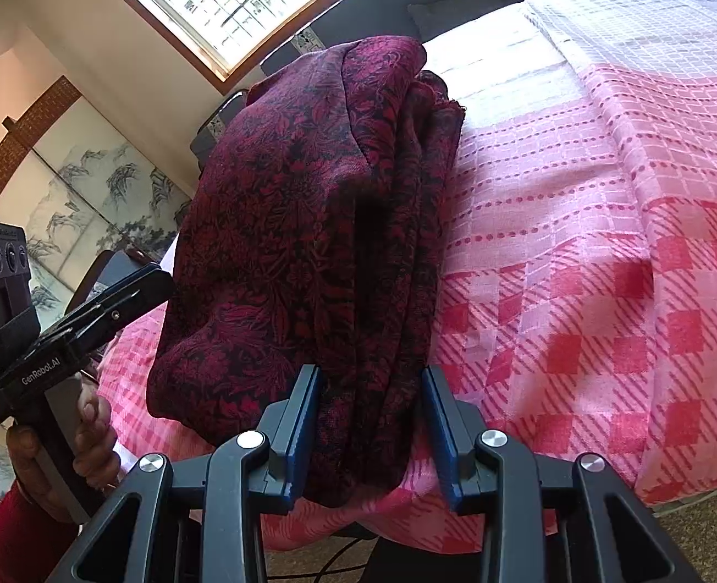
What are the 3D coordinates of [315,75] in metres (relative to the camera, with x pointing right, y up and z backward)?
(-0.027, 0.128, -0.173)

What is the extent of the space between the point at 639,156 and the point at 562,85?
114 mm

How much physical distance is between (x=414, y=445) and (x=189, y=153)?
222.0 cm

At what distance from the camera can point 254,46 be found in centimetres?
133.7

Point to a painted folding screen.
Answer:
[72,190]

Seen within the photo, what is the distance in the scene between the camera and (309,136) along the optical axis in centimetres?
14.9

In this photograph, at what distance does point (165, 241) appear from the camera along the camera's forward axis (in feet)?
6.30

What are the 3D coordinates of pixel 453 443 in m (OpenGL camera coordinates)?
(0.023, -0.038, -0.077)

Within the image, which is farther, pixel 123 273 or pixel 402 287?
pixel 123 273

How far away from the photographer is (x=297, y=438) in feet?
0.27

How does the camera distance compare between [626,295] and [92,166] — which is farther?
[92,166]

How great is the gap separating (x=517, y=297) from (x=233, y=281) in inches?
5.23

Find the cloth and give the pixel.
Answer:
(308, 190)

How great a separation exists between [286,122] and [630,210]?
165 mm

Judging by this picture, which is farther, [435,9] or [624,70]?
[435,9]

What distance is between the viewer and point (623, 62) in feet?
0.43

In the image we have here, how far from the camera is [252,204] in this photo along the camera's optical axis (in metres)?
0.16

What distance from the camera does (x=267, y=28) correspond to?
137.0cm

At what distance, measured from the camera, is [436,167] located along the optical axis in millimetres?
153
